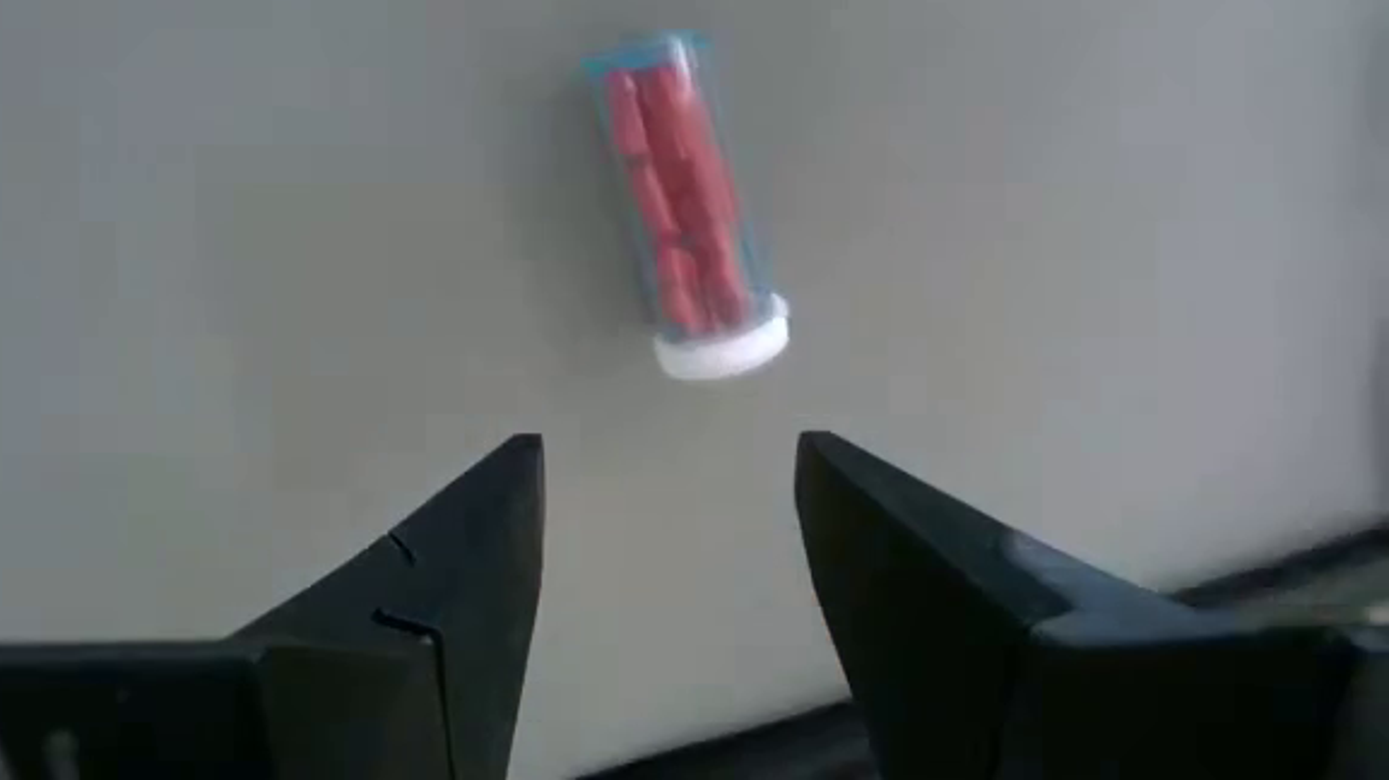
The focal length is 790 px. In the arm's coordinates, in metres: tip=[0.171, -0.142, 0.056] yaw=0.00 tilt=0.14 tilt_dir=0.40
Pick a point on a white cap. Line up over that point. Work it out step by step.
White cap: at (720, 347)
Spot straight below the gripper: (618, 343)
Error right in the image ≈ 0.016 m
Error up in the image ≈ 0.005 m
Image right, in the arm's axes = (cos(yaw), sin(yaw)) = (cos(0.00), sin(0.00)) = (1.000, 0.000)
Image up, in the arm's axes = (-sin(yaw), cos(yaw)) = (0.000, 1.000)
Move = error right × image right + error up × image up = 0.016 × (1.000, 0.000) + 0.005 × (0.000, 1.000) = (0.016, 0.005) m
New position = tip + move = (0.171, -0.142) + (0.016, 0.005) = (0.187, -0.137) m
Length of the move = √(0.016² + 0.005²) = 0.017 m
Lined up before moving (within 0.02 m)? 0.017 < 0.02, so yes
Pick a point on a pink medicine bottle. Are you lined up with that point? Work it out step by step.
Pink medicine bottle: at (677, 198)
Spot straight below the gripper: (618, 343)
Error right in the image ≈ 0.008 m
Error up in the image ≈ 0.033 m
Image right, in the arm's axes = (cos(yaw), sin(yaw)) = (cos(0.00), sin(0.00)) = (1.000, 0.000)
Image up, in the arm's axes = (-sin(yaw), cos(yaw)) = (0.000, 1.000)
Move = error right × image right + error up × image up = 0.008 × (1.000, 0.000) + 0.033 × (0.000, 1.000) = (0.008, 0.033) m
New position = tip + move = (0.171, -0.142) + (0.008, 0.033) = (0.179, -0.109) m
Length of the move = √(0.008² + 0.033²) = 0.034 m
Lined up (within 0.02 m)? 0.034 ≥ 0.02, so no
